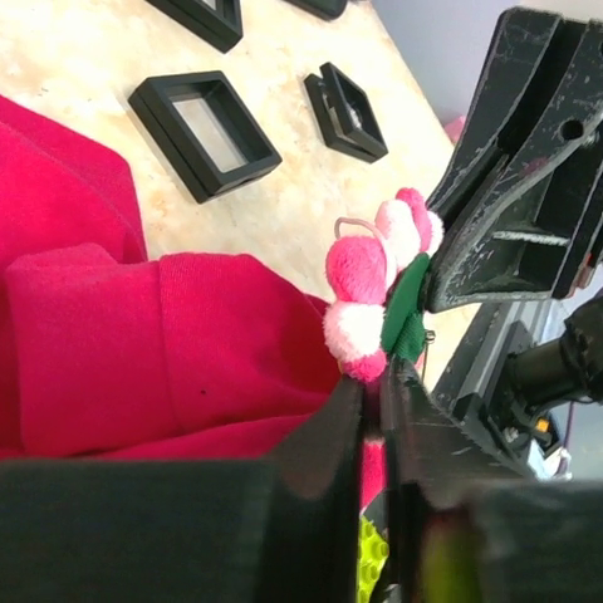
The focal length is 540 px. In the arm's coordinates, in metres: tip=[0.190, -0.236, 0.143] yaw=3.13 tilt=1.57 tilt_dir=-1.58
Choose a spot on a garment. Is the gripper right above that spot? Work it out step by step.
Garment: pixel (37, 344)
Going straight down, the gripper lands at: (380, 372)
Offset right in the image: about -0.066 m
Offset up in the image: about 0.009 m
Image right, in the arm's axes = (cos(yaw), sin(yaw)) = (cos(3.13), sin(3.13)) = (-1.000, 0.012)
Image up, in the arm's axes = (-sin(yaw), cos(yaw)) = (-0.012, -1.000)
Move = offset right * image right + offset up * image up = -0.066 * (-1.000, 0.012) + 0.009 * (-0.012, -1.000) = (0.066, -0.010) m
Target = tip + move = (0.190, -0.236) + (0.066, -0.010) = (0.256, -0.246) m
Distance to move = sqrt(0.066^2 + (-0.010)^2) = 0.067 m
Lined up (within 0.02 m)? 0.067 >= 0.02, so no
